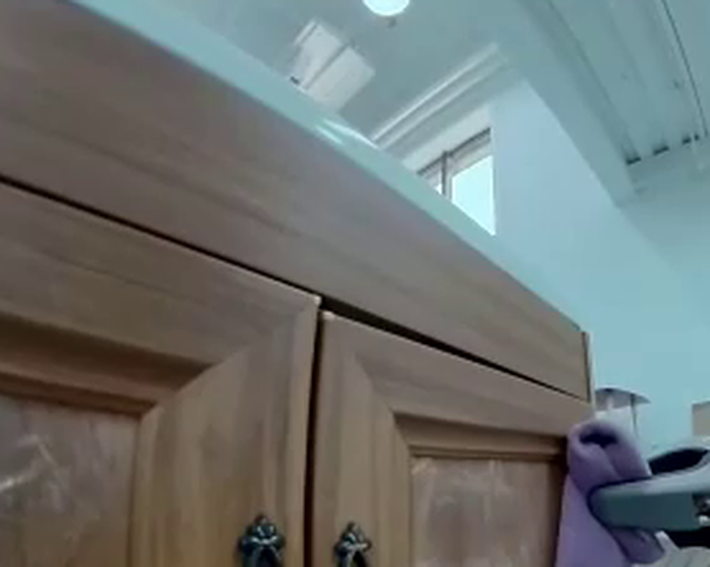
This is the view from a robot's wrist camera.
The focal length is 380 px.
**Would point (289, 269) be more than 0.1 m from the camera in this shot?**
Yes

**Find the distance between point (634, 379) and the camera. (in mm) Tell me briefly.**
The estimated depth of point (634, 379) from the camera is 2058 mm.

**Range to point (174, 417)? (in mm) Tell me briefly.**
Point (174, 417) has a depth from the camera of 111 mm.

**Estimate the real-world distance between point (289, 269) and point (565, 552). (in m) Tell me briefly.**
Point (565, 552) lies at a distance from point (289, 269) of about 0.251 m.

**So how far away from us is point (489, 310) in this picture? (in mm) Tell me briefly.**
The z-distance from the camera to point (489, 310) is 232 mm.

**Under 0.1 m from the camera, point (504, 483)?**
No

